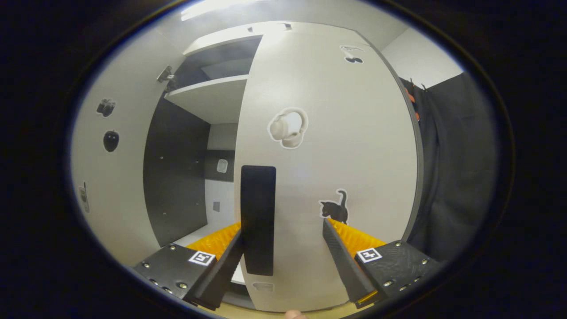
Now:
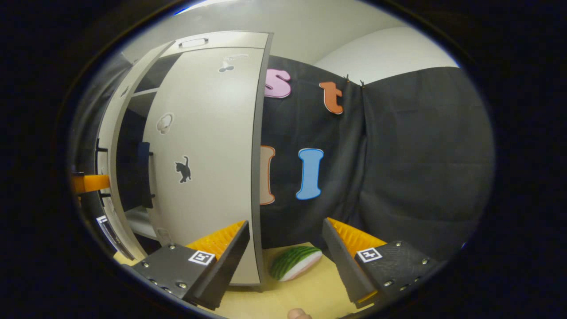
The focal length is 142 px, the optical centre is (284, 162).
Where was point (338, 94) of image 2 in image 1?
[412, 99]
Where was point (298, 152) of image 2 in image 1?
hidden
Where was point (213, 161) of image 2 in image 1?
[381, 192]
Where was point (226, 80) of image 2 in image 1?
[364, 74]
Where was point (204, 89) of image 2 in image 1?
[343, 80]
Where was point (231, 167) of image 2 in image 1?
[398, 198]
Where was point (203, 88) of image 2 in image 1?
[339, 78]
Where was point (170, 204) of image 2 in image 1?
[299, 257]
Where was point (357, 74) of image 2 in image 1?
[414, 75]
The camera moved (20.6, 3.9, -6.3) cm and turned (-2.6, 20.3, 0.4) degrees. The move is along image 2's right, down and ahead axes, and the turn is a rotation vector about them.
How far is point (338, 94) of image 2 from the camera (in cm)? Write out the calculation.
Same point in image 1: (412, 99)
Lens distortion: too large to triangulate
Depth by eye ≈ 85.1 cm
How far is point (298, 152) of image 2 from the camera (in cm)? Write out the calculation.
Same point in image 1: hidden, so can't triangulate
Depth by eye ≈ 75.2 cm
